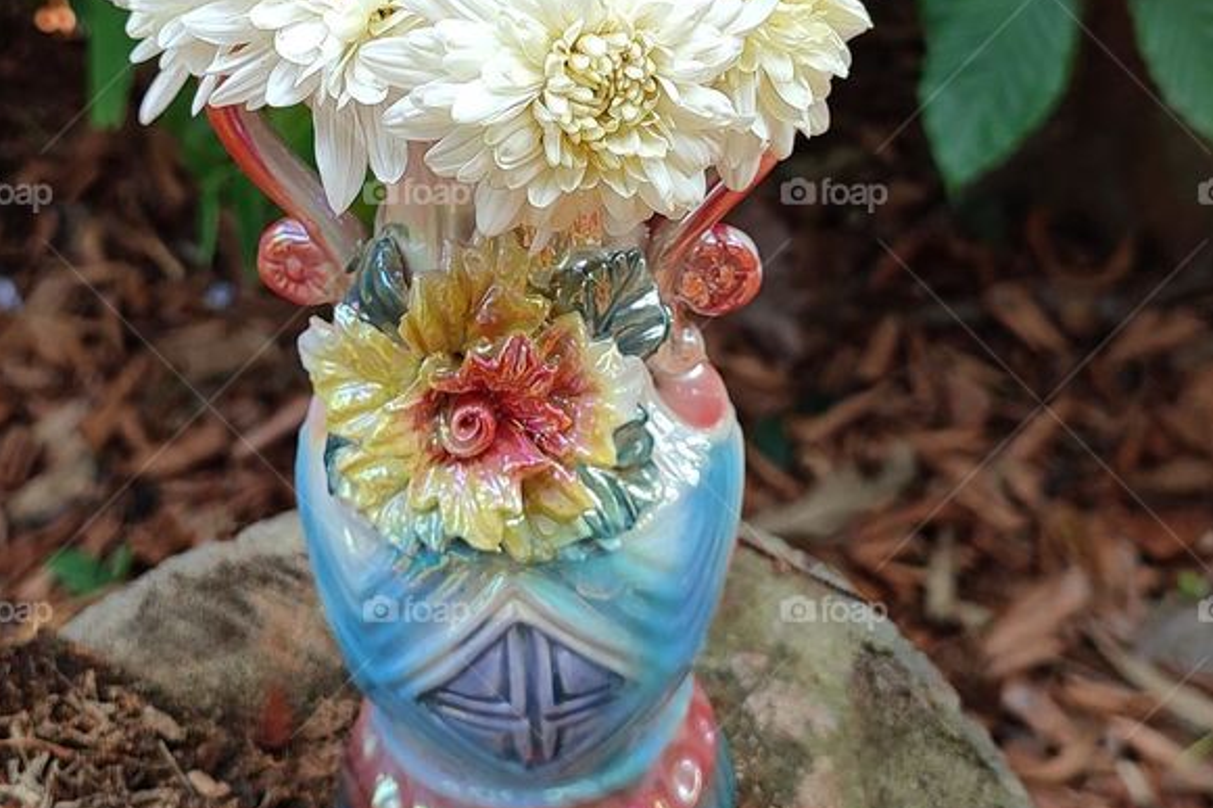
**the depth at the sculpted flower on vase seen at column 477, row 408, in centimetres? No need to be exact. Number only.**
51

**please estimate depth for the blue glazed vase seen at column 516, row 554
[centimetres] No need to be exact. Number only.**
51

**Can you tell how far the surface at column 270, row 55 is from the camera, in centimetres? No need to be exact. Number only.**
49

**If you stretched a string from the sculpted flower on vase seen at column 477, row 408 straight to the blue glazed vase seen at column 516, row 554, how long would it be, in centimetres? No need to be exact. Number only.**
3

**Now determine: the surface at column 493, row 625 or the surface at column 992, row 67, which is farther from the camera?**
surface at column 992, row 67

